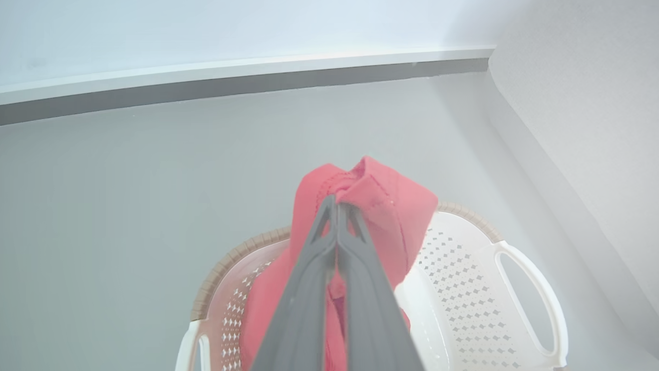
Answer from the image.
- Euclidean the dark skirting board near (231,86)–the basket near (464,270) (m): 0.478
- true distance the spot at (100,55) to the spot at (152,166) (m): 0.184
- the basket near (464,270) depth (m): 0.305
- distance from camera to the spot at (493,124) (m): 0.488
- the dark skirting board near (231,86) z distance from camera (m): 0.487
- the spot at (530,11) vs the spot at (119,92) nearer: spot at (530,11)
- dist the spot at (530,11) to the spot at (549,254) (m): 0.383
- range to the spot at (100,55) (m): 0.397
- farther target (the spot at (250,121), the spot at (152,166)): spot at (250,121)
